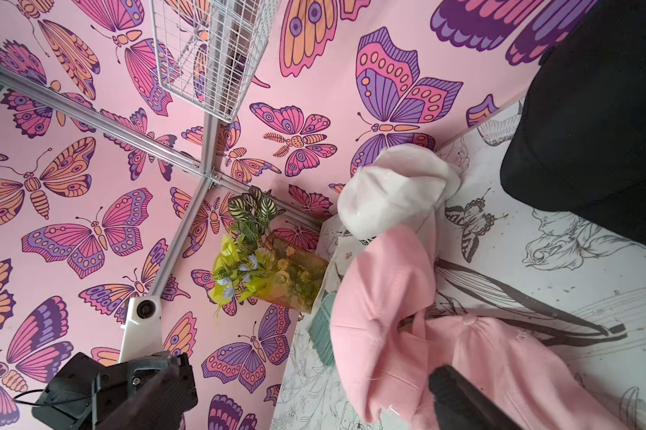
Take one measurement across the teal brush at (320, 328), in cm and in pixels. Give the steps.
True size ≈ 12.1 cm
Edges: (320, 360), (321, 301)
Apparent size = √((321 − 320)² + (360 − 301)²) = 59 px
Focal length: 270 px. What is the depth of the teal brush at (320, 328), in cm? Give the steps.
Depth = focal length × true size ÷ apparent size = 270 × 12.1 ÷ 59 = 55.4 cm
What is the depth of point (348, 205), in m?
0.424
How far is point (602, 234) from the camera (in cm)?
22.6
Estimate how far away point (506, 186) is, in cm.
28.1
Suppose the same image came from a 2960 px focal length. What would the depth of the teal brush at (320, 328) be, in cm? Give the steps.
Depth = focal length × true size ÷ apparent size = 2960 × 12.1 ÷ 59 = 607.1 cm
